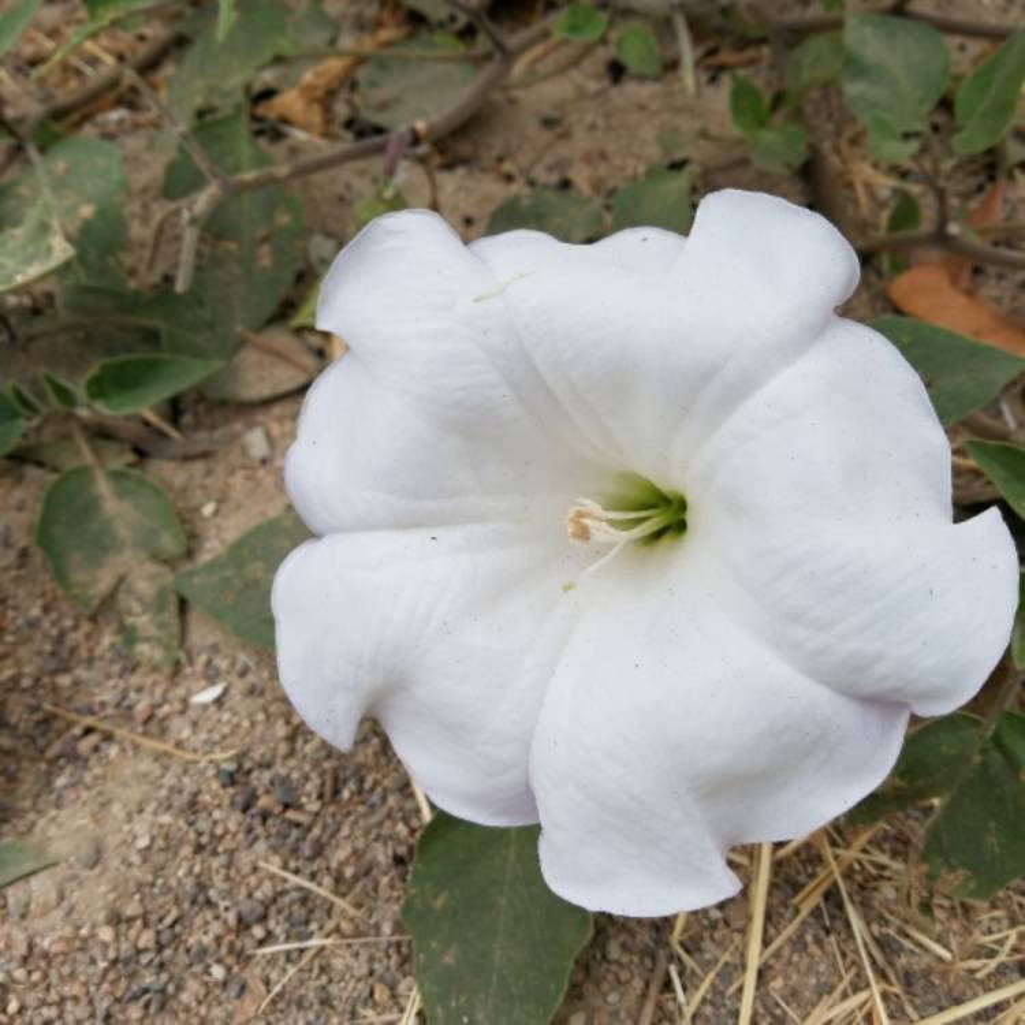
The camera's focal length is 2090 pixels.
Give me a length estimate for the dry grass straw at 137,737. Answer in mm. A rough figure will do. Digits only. 44
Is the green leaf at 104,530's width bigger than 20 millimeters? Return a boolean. True
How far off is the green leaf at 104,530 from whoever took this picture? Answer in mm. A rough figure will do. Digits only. 481
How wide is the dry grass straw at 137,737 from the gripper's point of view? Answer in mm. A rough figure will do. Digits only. 2
